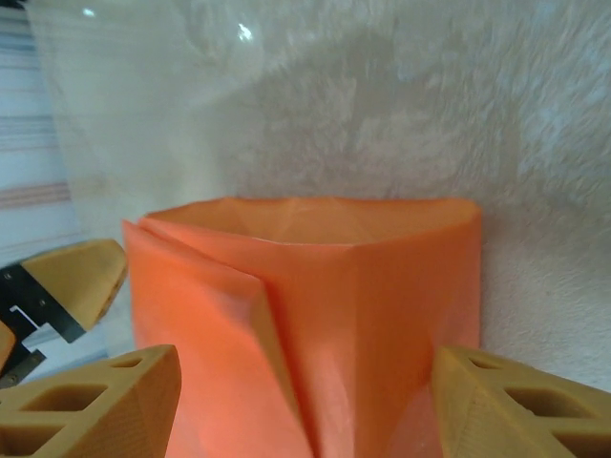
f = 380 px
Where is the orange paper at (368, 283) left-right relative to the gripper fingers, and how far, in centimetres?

right: 1.4

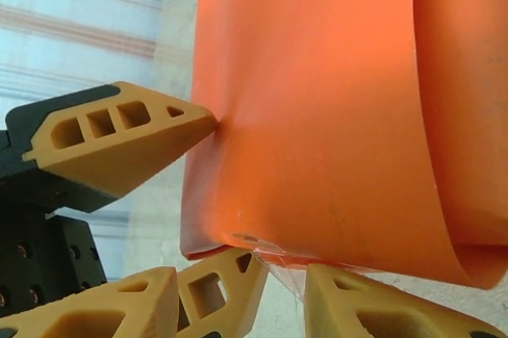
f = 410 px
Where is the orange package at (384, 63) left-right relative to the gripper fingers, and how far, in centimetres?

right: 2.5

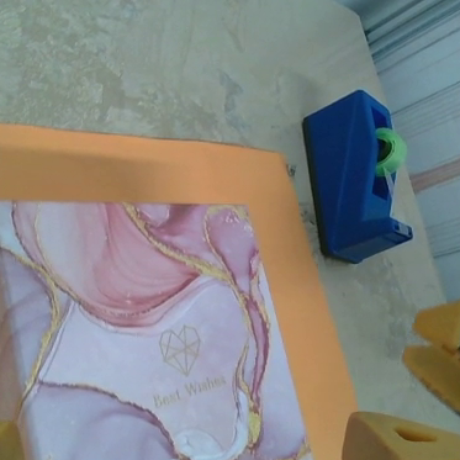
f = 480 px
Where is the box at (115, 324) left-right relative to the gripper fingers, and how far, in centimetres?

left: 2.6

